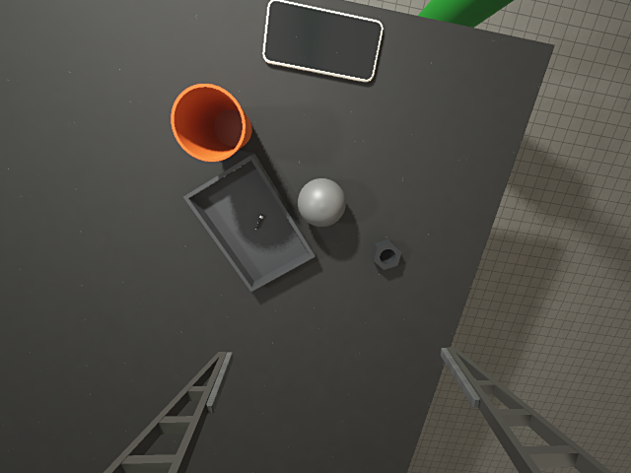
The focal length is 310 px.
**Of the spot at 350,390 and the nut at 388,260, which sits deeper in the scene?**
Of the spot at 350,390 and the nut at 388,260, the more remote from the camera is the spot at 350,390.

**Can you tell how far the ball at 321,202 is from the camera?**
The camera sees the ball at 321,202 at a depth of 39.3 cm.

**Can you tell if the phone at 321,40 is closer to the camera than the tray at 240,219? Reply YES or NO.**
YES

